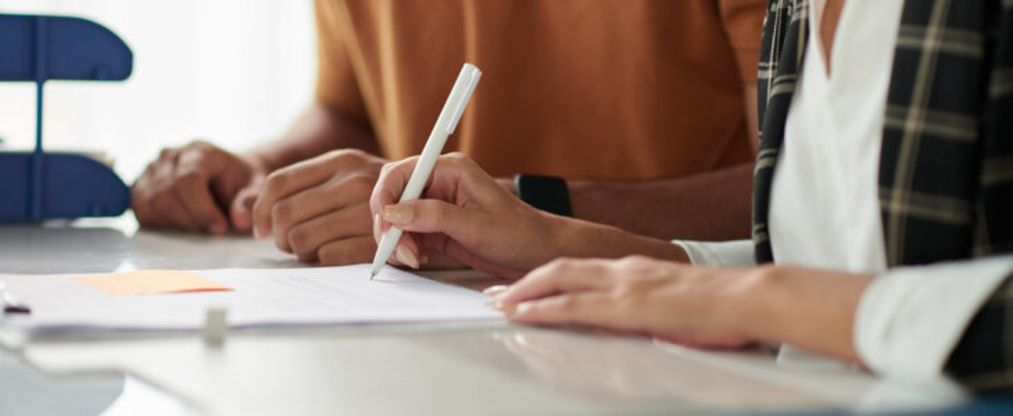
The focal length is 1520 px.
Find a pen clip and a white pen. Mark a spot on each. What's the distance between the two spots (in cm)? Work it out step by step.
Pen clip: at (464, 97), depth ≈ 85.4 cm
White pen: at (430, 156), depth ≈ 85.4 cm
Gap in the image plane ≈ 3.8 cm
Depth gap = 85.4 - 85.4 = 0.0 cm
Distance = √(gap in the image plane² + depth gap²) = √(3.8² + 0.0²) = 3.8 cm
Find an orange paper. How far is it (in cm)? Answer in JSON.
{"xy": [150, 282], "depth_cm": 78.9}
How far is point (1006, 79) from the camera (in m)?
0.672
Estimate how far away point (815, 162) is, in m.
0.772
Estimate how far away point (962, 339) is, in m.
0.607
